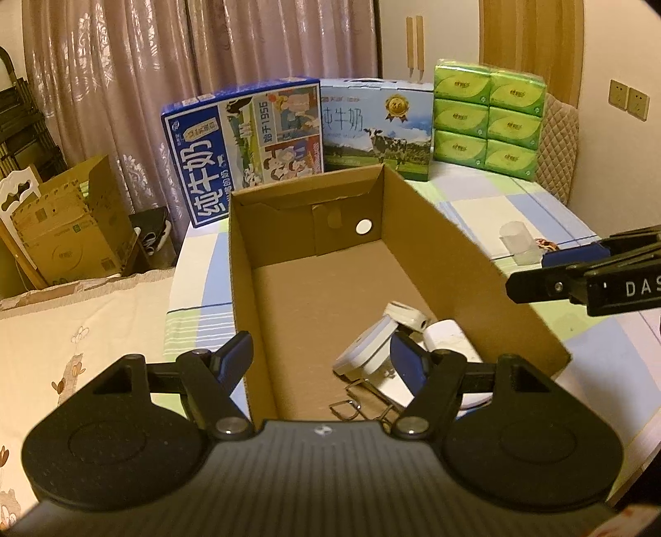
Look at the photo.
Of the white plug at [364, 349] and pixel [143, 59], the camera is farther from pixel [143, 59].
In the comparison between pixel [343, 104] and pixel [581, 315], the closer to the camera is pixel [581, 315].
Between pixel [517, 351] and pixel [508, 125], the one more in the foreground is pixel [517, 351].
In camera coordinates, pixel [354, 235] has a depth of 45.7 centimetres.
